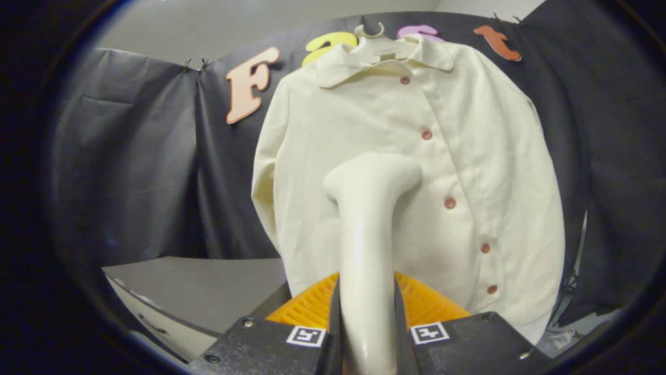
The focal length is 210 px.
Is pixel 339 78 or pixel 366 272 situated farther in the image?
pixel 339 78

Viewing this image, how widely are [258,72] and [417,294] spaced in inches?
36.74

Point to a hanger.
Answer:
(371, 33)

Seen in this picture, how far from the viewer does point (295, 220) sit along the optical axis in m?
0.27

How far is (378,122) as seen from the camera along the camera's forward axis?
26.6cm

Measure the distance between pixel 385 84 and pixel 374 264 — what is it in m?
0.28

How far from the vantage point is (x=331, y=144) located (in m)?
0.28

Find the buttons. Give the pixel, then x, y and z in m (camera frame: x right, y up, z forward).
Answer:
(449,203), at (0.135, -0.022, 0.224)

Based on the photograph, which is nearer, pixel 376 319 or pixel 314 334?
pixel 314 334

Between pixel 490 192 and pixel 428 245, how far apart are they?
0.377ft

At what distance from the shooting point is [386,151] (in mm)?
256

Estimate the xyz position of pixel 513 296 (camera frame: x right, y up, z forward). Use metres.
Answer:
(0.234, -0.179, 0.174)

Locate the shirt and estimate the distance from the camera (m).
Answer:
(470, 153), 0.232 m

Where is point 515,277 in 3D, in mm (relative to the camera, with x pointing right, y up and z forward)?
(233, -143, 181)

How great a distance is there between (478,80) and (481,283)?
1.171 feet

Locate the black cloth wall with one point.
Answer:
(136,160)

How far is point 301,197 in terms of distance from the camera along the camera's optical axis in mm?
272

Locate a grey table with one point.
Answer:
[207,290]

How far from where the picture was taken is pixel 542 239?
17.9 centimetres

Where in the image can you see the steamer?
[368, 232]

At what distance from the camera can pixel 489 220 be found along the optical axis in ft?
0.69

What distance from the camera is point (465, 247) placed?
202mm

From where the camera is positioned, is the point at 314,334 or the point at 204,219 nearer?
the point at 314,334
